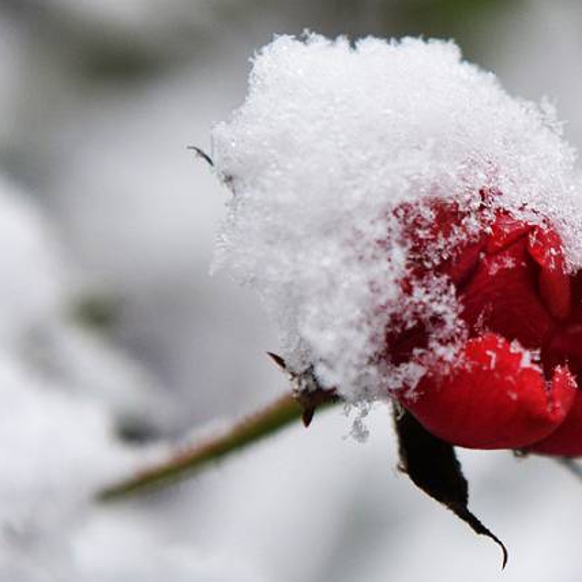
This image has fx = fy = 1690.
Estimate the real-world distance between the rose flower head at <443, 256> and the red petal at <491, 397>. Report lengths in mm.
19mm
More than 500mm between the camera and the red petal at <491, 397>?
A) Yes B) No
B) No
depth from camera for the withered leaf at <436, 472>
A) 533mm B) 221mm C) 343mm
B) 221mm
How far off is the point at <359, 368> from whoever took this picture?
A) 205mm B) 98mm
A) 205mm
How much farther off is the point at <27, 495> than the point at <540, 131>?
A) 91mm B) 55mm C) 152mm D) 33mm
A) 91mm
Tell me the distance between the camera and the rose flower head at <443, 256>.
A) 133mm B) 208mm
B) 208mm
